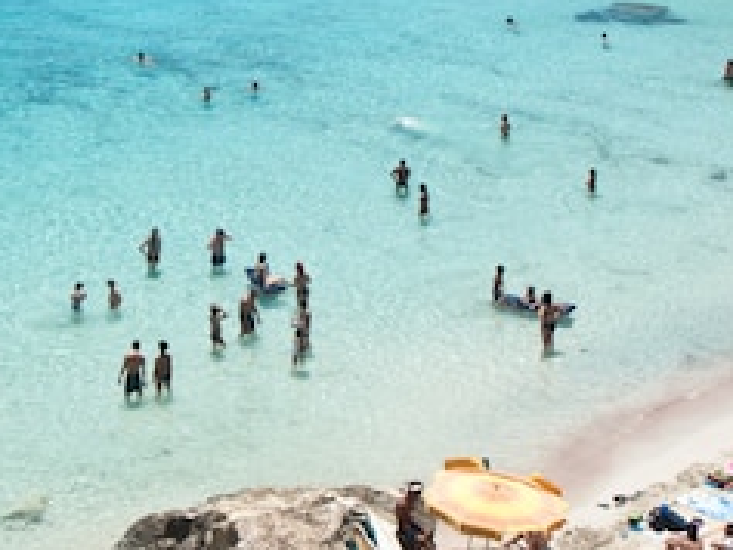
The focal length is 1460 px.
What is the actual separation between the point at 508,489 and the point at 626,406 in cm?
606

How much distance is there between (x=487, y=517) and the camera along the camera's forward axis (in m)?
16.1

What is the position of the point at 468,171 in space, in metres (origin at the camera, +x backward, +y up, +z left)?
(-30.98, 2.20, -2.14)

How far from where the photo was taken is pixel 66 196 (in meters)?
28.9

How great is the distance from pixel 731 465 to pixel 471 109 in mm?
16342

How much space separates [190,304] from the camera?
81.9ft

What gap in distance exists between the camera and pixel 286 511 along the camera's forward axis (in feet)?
52.7

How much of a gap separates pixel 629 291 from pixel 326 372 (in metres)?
6.05

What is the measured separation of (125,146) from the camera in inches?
1253

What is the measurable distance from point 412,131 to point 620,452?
13.6 m

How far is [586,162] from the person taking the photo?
104ft

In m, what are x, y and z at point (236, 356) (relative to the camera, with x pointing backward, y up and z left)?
(-23.31, -1.29, 2.06)

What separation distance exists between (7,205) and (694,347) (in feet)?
43.5

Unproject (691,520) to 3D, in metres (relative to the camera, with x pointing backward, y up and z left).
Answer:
(-18.28, -2.93, -3.89)

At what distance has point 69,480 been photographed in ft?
64.6

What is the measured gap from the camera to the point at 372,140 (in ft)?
107

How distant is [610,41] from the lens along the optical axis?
4051cm
